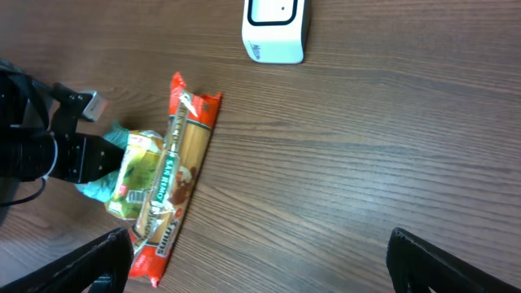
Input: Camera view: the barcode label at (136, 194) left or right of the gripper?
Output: left
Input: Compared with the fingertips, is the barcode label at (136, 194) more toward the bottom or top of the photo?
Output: Top
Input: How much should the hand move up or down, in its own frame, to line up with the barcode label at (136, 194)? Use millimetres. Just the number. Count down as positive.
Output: 154
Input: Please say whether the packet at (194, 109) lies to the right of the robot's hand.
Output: Nope
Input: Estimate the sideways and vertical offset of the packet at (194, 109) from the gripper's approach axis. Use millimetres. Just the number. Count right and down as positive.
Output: [-98, 44]
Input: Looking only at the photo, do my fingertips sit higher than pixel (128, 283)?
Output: Yep
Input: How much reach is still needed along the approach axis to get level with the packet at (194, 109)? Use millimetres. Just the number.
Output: 309
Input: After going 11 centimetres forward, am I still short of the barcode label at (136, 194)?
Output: Yep
